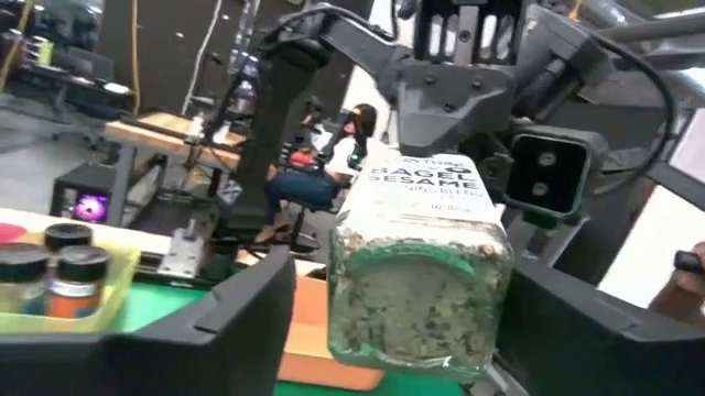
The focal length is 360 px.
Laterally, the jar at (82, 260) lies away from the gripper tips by 284 millimetres to the left.
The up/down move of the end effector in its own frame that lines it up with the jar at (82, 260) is 120 millimetres down.
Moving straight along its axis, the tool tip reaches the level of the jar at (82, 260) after 213 millimetres.
